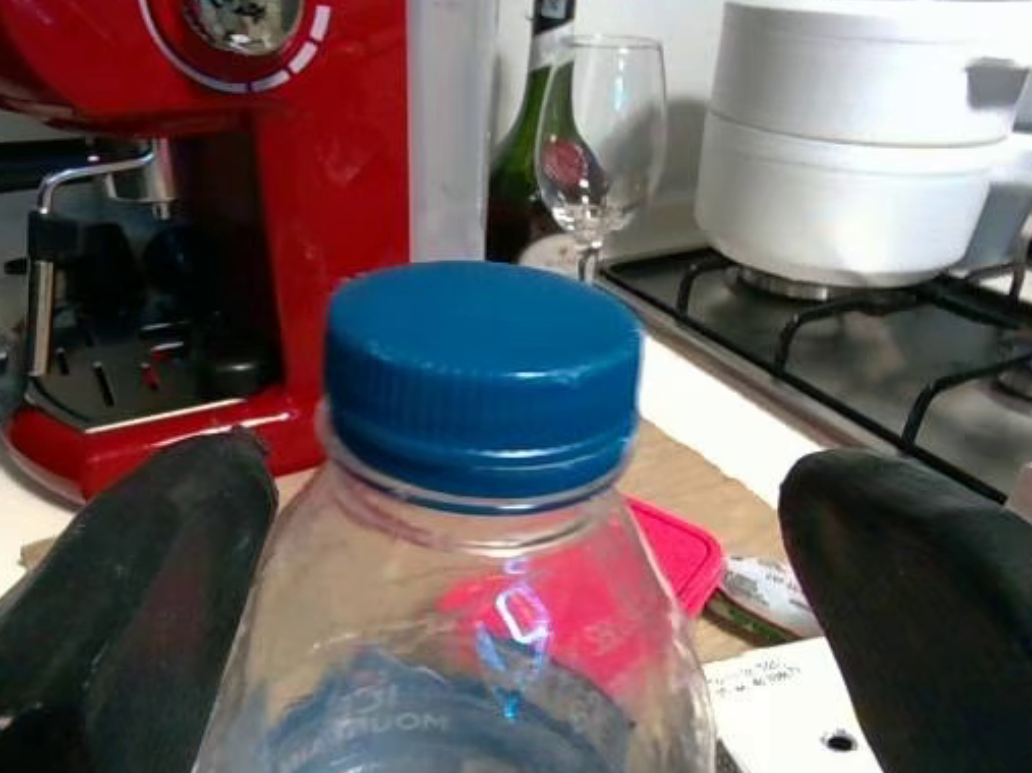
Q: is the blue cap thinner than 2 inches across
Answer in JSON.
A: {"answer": true}
